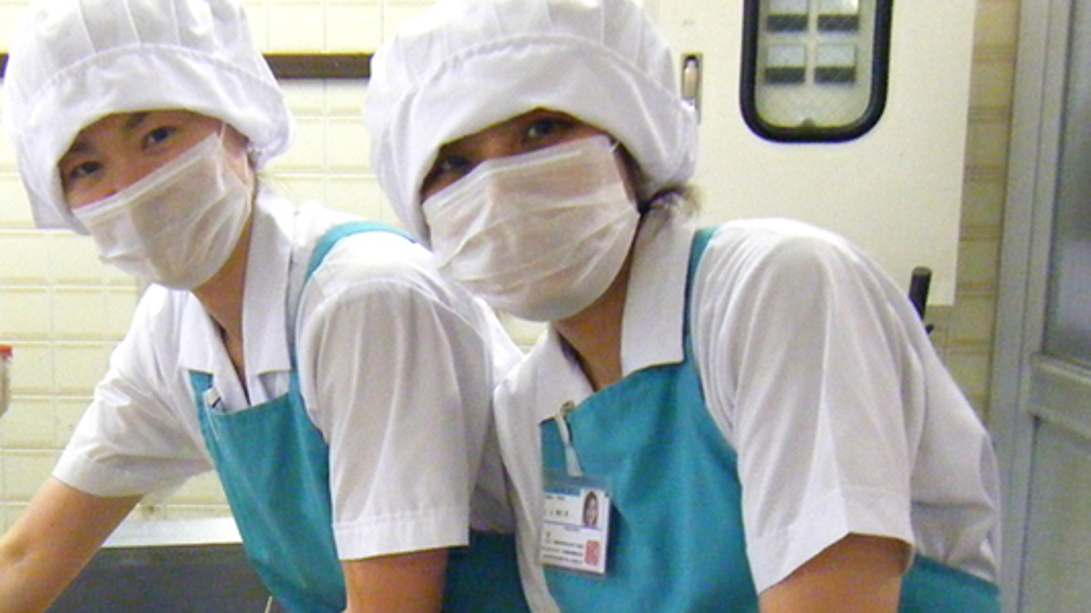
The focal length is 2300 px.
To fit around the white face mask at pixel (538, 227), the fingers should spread 0.15 m.
